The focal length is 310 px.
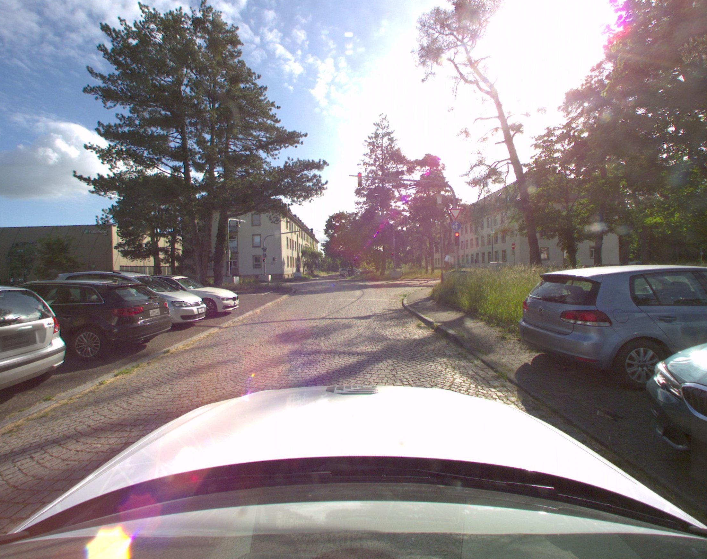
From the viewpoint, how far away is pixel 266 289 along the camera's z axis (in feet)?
77.5

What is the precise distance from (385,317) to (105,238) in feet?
196

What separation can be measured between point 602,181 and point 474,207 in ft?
24.9

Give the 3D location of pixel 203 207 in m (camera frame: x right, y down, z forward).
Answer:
(-9.27, -4.39, 18.81)

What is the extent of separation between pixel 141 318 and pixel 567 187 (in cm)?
3355

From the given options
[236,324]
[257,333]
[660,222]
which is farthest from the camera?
[660,222]

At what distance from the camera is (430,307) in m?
11.3

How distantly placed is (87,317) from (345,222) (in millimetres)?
57199

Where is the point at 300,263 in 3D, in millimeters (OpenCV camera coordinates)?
(-12375, -3582, 71085)

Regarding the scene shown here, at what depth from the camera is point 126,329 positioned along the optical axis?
573 cm

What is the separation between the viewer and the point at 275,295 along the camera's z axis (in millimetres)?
19700

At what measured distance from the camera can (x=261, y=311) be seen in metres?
12.6

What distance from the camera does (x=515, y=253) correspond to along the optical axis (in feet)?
178

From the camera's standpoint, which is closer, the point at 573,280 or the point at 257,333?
the point at 573,280

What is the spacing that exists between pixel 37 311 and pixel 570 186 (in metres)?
34.2

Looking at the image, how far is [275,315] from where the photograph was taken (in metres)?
11.0

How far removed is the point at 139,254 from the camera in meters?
41.6

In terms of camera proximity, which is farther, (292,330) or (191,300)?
(191,300)

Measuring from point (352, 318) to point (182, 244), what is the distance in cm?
5084

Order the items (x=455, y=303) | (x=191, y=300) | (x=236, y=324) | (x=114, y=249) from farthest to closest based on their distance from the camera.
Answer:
(x=114, y=249), (x=455, y=303), (x=236, y=324), (x=191, y=300)

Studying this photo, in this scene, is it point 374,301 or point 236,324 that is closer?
point 236,324

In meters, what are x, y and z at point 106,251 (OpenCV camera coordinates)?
(-41.48, -4.73, 51.09)

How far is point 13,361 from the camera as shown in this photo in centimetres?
360
